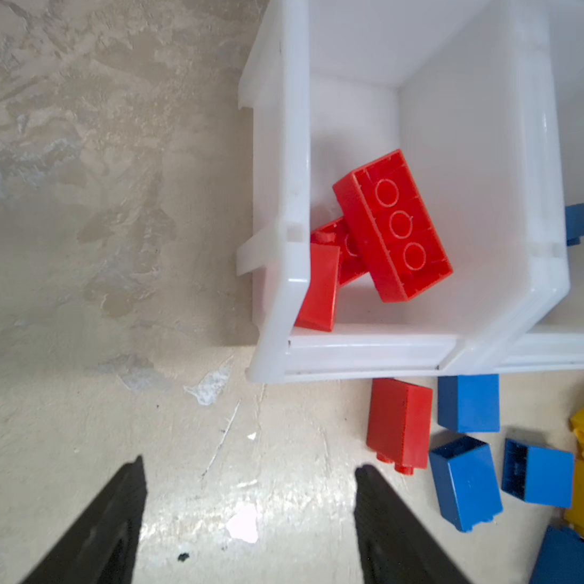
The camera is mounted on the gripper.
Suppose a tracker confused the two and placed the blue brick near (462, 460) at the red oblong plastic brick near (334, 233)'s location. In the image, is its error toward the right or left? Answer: Left
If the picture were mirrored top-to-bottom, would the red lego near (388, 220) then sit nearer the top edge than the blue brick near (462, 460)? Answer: No
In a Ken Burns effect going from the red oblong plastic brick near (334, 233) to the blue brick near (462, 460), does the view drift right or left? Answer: Right
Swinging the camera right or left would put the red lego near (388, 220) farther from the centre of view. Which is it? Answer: Left
